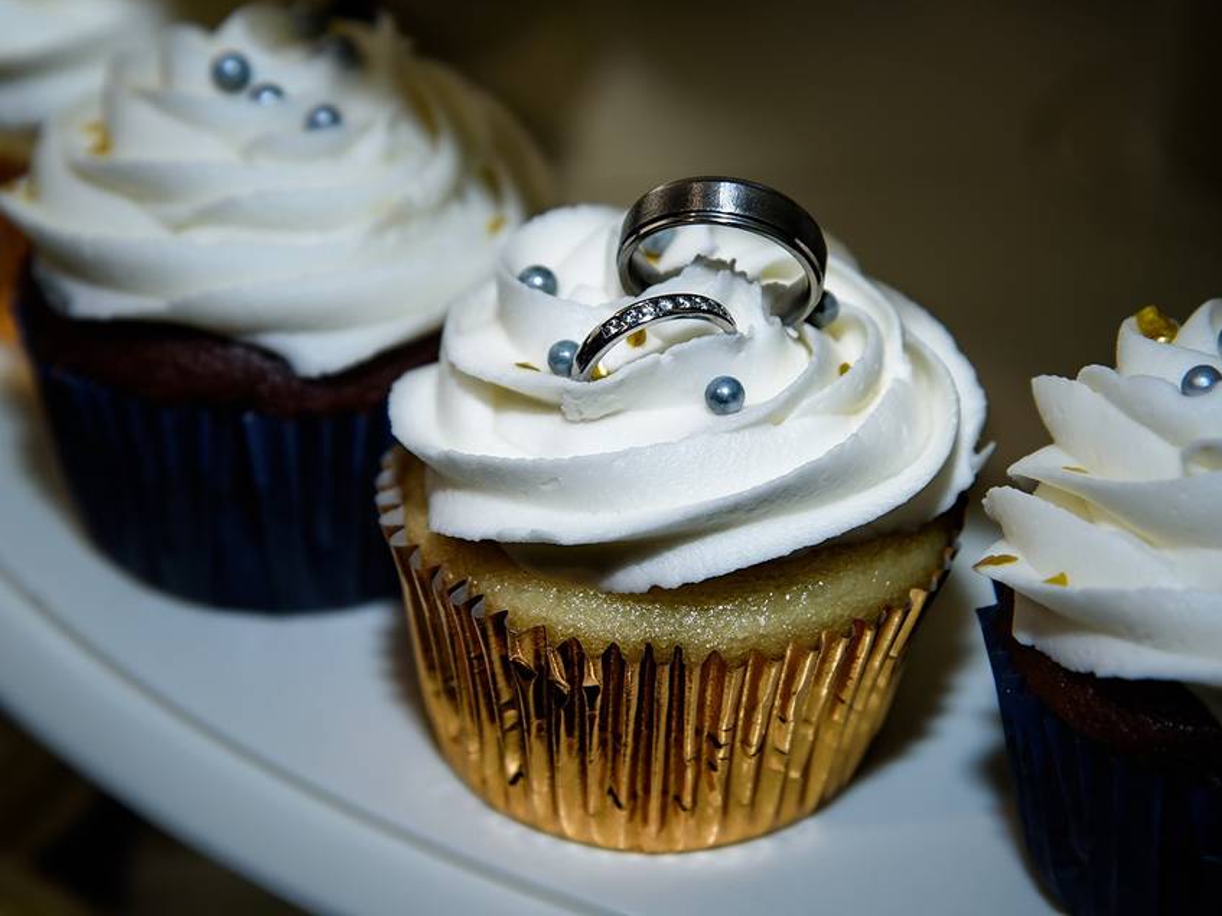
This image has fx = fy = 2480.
Between the navy blue cupcake wrapper at pixel [225, 496] and the frosting swirl at pixel [658, 427], the one that lies farther from the camera is the navy blue cupcake wrapper.
The gold foil cupcake wrapper at pixel [642, 719] appears at a camera distance of 28.2 cm.
The distance between the lens and the cupcake with gold foil wrapper at pixel [670, 535] is 27.1 cm.
Taking depth into account, the gold foil cupcake wrapper at pixel [642, 719] and the cupcake with gold foil wrapper at pixel [670, 535] are 2.4 cm apart.
The estimated distance from the navy blue cupcake wrapper at pixel [225, 496] to the frosting swirl at pixel [658, 427] is 8.5 cm.
The direct distance between the spot at pixel [759, 332] and the spot at pixel [352, 400] works out to 6.9 cm.
The spot at pixel [759, 332] is at a depth of 27.7 cm.
